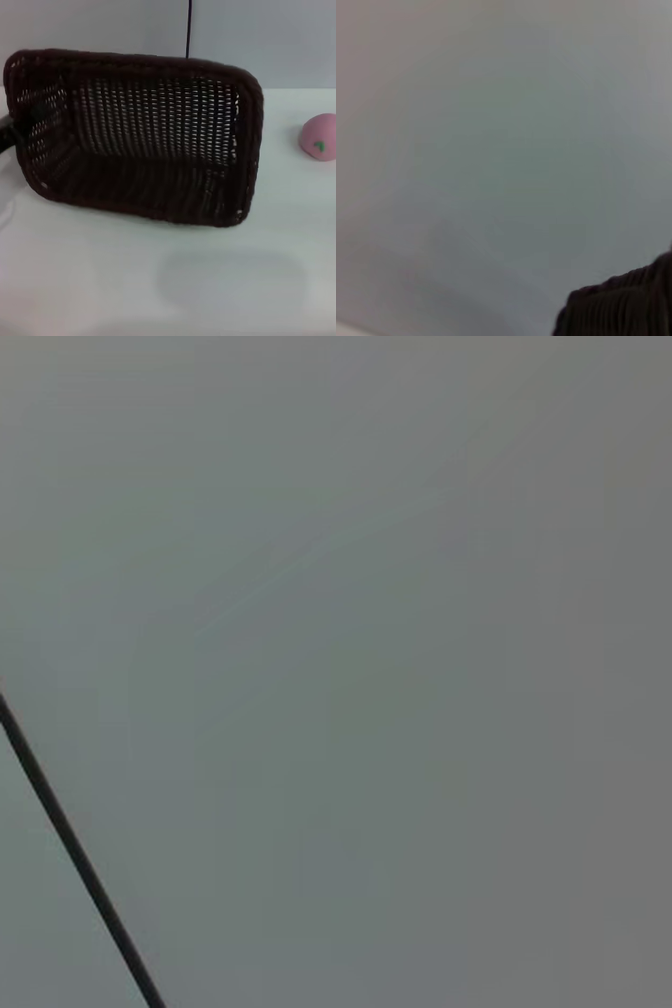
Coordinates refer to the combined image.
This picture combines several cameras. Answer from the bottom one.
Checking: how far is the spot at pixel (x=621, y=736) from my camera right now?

12.1 in

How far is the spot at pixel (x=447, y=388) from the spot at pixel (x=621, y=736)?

3.7 in

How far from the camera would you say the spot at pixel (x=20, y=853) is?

11.2 in

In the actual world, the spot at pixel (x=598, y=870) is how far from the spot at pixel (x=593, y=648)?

2.1 in

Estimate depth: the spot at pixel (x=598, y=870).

11.7 in

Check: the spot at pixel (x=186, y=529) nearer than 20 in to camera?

yep

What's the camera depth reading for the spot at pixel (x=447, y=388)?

12.8 in

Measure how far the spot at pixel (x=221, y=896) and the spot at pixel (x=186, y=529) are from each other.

3.5 in

